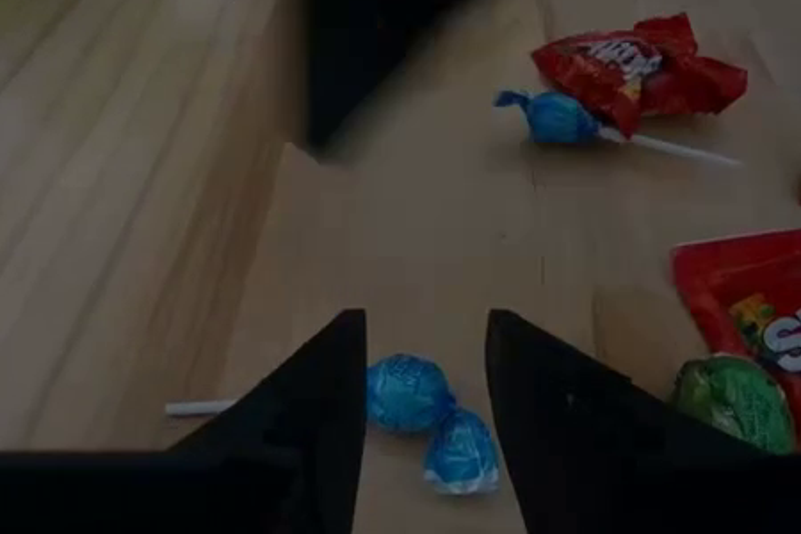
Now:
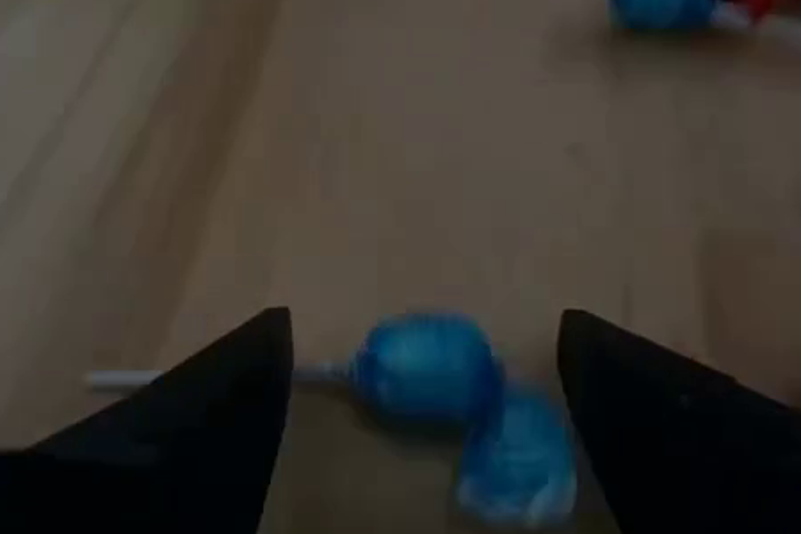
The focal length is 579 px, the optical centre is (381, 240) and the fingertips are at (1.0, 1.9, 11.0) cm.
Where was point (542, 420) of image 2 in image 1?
[477, 431]
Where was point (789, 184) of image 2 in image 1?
[651, 254]
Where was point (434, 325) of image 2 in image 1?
[406, 365]
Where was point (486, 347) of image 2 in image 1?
[444, 381]
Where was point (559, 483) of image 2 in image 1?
[486, 475]
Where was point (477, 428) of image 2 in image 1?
[436, 437]
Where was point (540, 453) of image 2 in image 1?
[474, 454]
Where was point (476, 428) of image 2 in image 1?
[434, 437]
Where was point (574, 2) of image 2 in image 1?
[501, 127]
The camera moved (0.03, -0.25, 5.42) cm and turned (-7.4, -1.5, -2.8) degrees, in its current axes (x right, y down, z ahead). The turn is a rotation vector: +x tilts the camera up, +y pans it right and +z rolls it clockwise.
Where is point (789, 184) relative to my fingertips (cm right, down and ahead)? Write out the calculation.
Match in image 1: (651, 254)
Lens distortion: small
Without the rotation = (651, 254) rotated by (7.4, 1.5, 2.8) degrees = (672, 193)
Parallax in x = 672 - 789 = -117 px
Pixels from centre = 672 - 381 = 291 px
Depth = (focal length · move right - pixels from centre · move ahead) / parallax = (579 · 0.03 - 291 · 5.42) / (-117) = (17.37 - 1577.22) / (-117) = -1559.85 / (-117) = 13.3 cm
Right of the camera = (x - centre x) · depth / focal length = (789 - 381) · 13.3 / 579 = 9.4 cm
Down from the camera = (y - centre y) · depth / focal length = (184 - 240) · 13.3 / 579 = -1.3 cm
Offset = (right, down, depth) - fingertips = (9.4, -1.3, 13.3) - (1.0, 1.9, 11.0) = (8.4, -3.2, 2.3) cm
Would the fingertips close on that exact spot? no
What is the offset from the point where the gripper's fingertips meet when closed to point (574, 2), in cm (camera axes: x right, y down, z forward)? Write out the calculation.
Match in image 1: (501, 127)
Lens distortion: small
Without the rotation = (501, 127) rotated by (7.4, 1.5, 2.8) degrees = (529, 53)
Parallax in y = 53 - 2 = 51 px
Pixels from centre = 53 - 240 = -187 px
Depth = (focal length · move down - pixels from centre · move ahead) / parallax = (579 · (-0.25) - (-187) · 5.42) / 51 = (-144.75 - (-1013.54)) / 51 = 868.79 / 51 = 17.0 cm
Right of the camera = (x - centre x) · depth / focal length = (574 - 381) · 17.0 / 579 = 5.7 cm
Down from the camera = (y - centre y) · depth / focal length = (2 - 240) · 17.0 / 579 = -7.0 cm
Offset = (right, down, depth) - fingertips = (5.7, -7.0, 17.0) - (1.0, 1.9, 11.0) = (4.7, -8.9, 6.0) cm
Would the fingertips close on that exact spot? no
